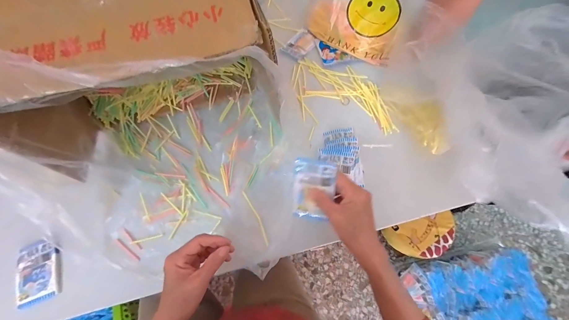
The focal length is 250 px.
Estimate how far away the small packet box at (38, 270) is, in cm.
45.3
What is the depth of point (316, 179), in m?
0.383
